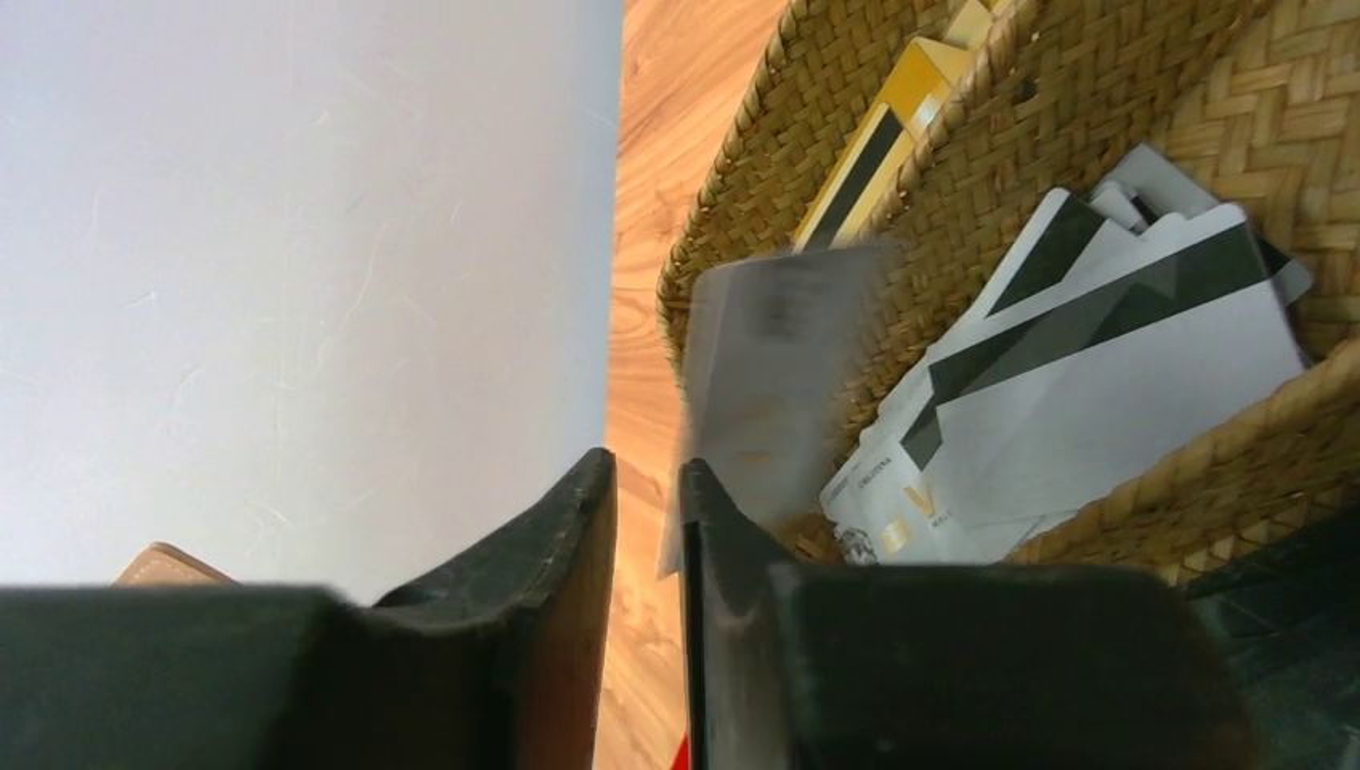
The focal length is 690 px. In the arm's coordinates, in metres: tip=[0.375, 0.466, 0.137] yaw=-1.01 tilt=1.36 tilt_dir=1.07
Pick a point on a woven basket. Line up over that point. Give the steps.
Woven basket: at (1211, 79)
Where the gripper would land: (984, 465)
Offset right in the picture ≈ 0.057 m
Offset up in the picture ≈ 0.083 m
Picture right, in the arm's axes = (cos(yaw), sin(yaw)) = (cos(-1.01), sin(-1.01)) = (0.532, -0.847)
Picture up, in the arm's axes = (-sin(yaw), cos(yaw)) = (0.847, 0.532)
Move = offset right * picture right + offset up * picture up = 0.057 * (0.532, -0.847) + 0.083 * (0.847, 0.532) = (0.101, -0.004) m
Goal = tip + move = (0.375, 0.466) + (0.101, -0.004) = (0.476, 0.462) m
Distance to move = sqrt(0.101^2 + (-0.004)^2) = 0.101 m
Lined up already (within 0.02 m)? 0.101 >= 0.02, so no
